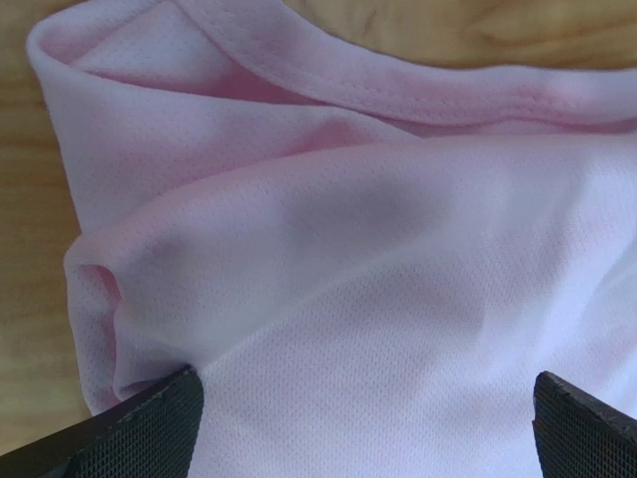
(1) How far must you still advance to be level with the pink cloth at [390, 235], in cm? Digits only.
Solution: 2.1
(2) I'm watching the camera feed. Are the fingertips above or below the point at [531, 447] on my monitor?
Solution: Above
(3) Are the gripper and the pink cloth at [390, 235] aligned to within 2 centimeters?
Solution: No
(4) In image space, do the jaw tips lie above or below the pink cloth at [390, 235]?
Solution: Below
